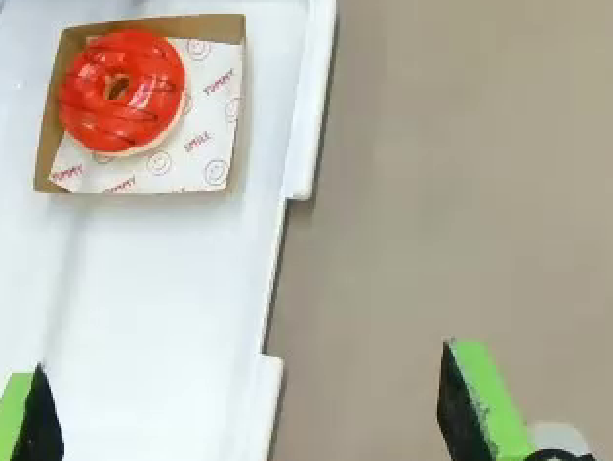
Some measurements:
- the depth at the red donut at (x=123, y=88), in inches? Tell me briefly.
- Relative to the camera, the red donut at (x=123, y=88) sits at a depth of 18.6 in.
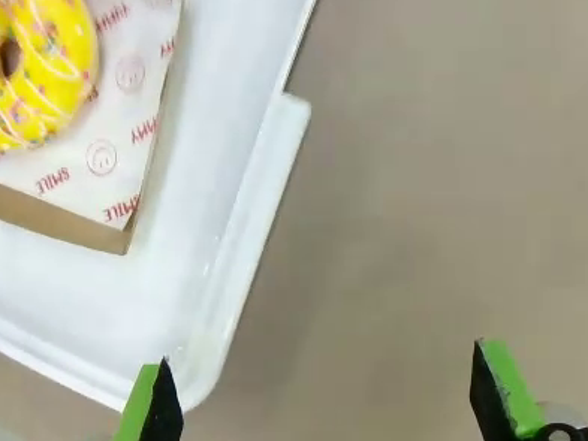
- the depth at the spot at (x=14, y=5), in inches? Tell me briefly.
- Relative to the camera, the spot at (x=14, y=5) sits at a depth of 8.6 in.
